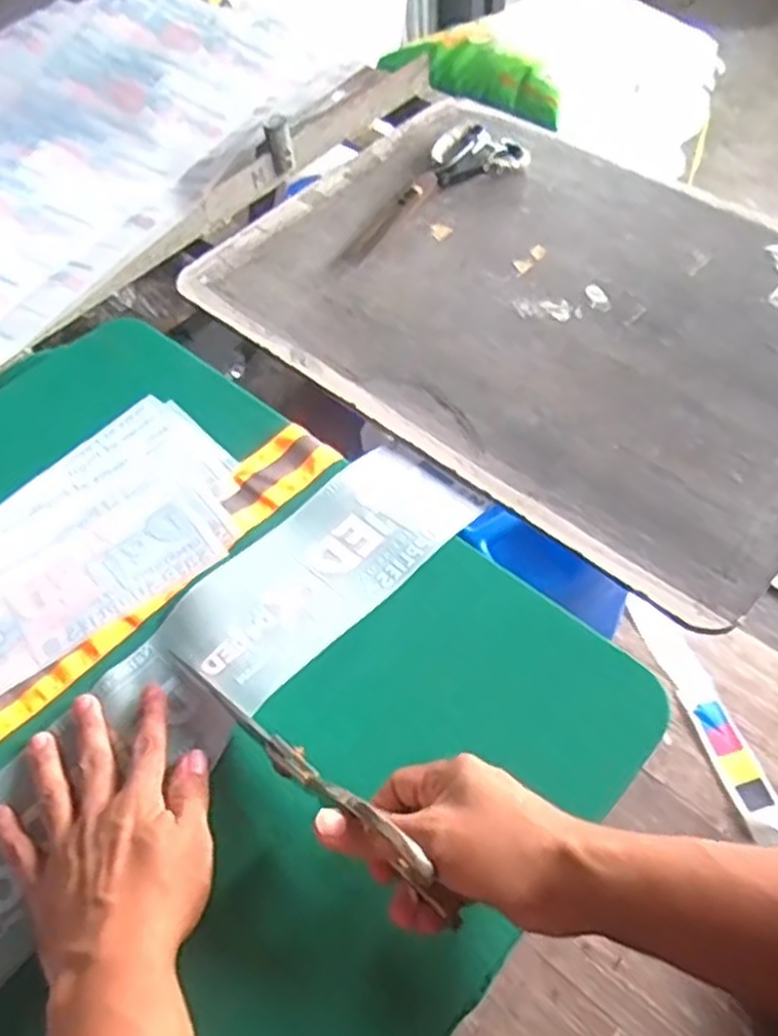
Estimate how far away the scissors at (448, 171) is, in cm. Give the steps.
Edge pixels: (338, 257), (530, 154)
Real size parallel to the image plane ≈ 20.7 cm
Apparent size = √((530 - 338)² + (257 - 154)²) = 218 px
Focal length ≈ 810 px
Distance = focal length × real size / apparent size = 810 × 20.7 / 218 = 76.9 cm
